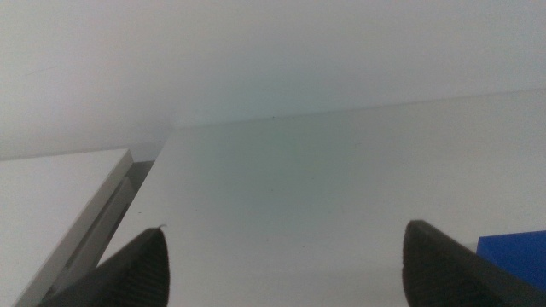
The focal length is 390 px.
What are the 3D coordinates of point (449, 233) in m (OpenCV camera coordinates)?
(0.162, 0.073, 0.365)

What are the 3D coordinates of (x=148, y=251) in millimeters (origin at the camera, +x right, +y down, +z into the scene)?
(-34, 25, 102)

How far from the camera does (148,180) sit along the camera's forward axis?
1.718ft

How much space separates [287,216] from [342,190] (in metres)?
0.075

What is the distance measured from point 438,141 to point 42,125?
63.0 centimetres

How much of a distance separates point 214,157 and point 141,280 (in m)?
0.465

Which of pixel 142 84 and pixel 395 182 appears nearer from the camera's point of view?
pixel 395 182

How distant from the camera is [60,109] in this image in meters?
0.641

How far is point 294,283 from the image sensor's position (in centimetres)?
33.8

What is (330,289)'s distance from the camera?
1.073 feet

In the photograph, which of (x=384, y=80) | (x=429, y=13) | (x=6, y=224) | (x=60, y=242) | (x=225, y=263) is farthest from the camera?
(x=384, y=80)

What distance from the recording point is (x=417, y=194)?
1.382 ft

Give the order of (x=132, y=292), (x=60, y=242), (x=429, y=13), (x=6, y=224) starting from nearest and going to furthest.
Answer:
(x=132, y=292), (x=60, y=242), (x=6, y=224), (x=429, y=13)

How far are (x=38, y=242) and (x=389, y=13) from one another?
540 millimetres

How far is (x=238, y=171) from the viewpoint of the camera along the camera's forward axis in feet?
1.682

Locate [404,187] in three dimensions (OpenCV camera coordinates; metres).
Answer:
(0.143, 0.036, 0.435)

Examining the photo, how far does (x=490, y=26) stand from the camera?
1.866ft

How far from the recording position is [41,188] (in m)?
0.543

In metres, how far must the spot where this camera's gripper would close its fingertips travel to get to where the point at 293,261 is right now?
0.251

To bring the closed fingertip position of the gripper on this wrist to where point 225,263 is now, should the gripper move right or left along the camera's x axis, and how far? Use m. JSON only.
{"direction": "left", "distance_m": 0.053}

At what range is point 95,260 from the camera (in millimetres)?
476

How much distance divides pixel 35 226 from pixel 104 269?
450mm

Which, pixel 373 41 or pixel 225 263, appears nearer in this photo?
pixel 225 263

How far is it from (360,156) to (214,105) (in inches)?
10.36

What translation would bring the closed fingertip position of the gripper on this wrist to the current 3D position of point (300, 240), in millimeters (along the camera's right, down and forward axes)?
(20, 56, 264)

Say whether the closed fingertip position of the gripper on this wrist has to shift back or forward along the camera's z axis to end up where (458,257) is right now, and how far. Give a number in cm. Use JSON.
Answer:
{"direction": "back", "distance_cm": 2.9}

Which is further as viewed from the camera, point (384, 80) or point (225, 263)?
point (384, 80)
